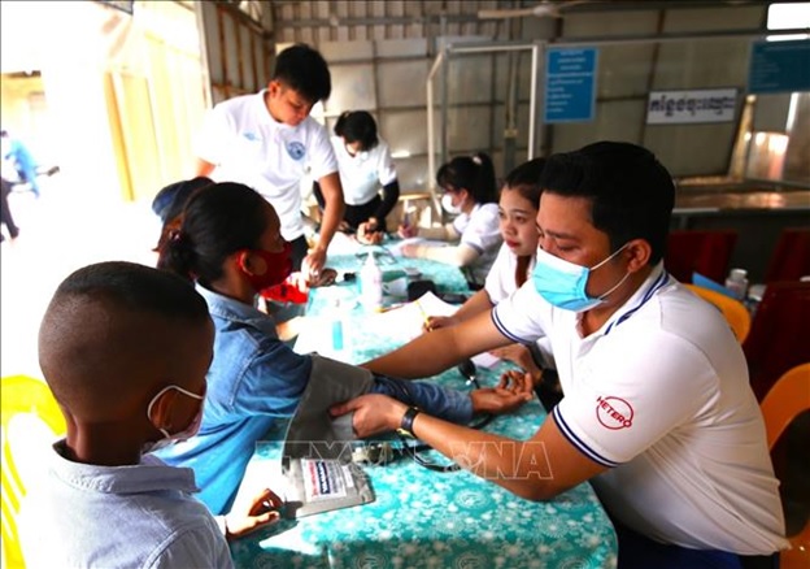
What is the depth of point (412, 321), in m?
1.879
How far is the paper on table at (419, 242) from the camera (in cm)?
306.4
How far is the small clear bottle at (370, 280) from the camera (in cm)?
207.8
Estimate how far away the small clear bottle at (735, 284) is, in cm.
236.7
